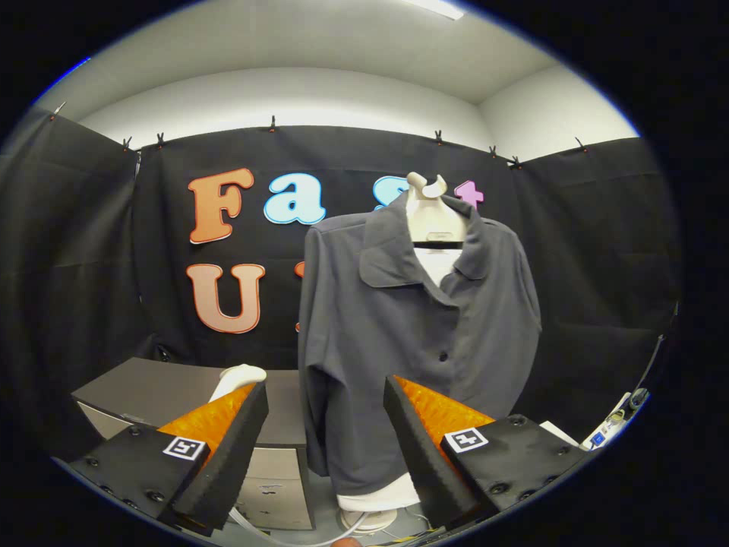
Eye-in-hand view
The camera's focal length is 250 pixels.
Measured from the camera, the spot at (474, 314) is 42 cm away.
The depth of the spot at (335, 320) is 36 cm.
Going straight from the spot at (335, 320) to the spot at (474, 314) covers 25 cm.
